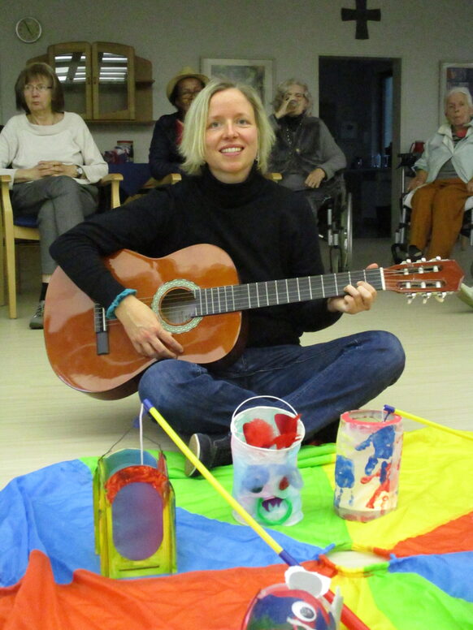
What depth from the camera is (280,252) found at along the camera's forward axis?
6.17 feet

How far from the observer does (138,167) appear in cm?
526

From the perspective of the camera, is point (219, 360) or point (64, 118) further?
point (64, 118)

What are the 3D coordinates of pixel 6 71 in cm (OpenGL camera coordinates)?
(-200, 212, -640)

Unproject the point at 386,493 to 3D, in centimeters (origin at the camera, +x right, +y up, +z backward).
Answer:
(28, -33, -137)

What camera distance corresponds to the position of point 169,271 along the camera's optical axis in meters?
1.85

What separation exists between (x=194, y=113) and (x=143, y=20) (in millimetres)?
5254

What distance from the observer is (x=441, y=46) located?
24.5 ft

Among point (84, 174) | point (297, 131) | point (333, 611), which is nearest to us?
point (333, 611)

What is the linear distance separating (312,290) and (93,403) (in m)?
0.91

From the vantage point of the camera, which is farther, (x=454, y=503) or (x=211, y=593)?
(x=454, y=503)

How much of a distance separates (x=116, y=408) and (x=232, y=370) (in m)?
0.55

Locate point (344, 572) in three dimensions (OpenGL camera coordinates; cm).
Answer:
(17, -41, -116)

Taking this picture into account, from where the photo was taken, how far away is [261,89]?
6977mm

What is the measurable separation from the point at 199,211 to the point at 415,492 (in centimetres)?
86

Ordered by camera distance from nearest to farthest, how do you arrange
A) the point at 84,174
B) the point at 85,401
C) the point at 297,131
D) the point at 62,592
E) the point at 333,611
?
the point at 333,611 → the point at 62,592 → the point at 85,401 → the point at 84,174 → the point at 297,131

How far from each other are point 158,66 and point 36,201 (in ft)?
11.6

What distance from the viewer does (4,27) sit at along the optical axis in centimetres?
635

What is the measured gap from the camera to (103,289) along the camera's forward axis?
1.78 meters

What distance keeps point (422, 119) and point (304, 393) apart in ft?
21.4

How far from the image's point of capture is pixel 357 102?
34.6ft

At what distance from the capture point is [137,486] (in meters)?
1.16
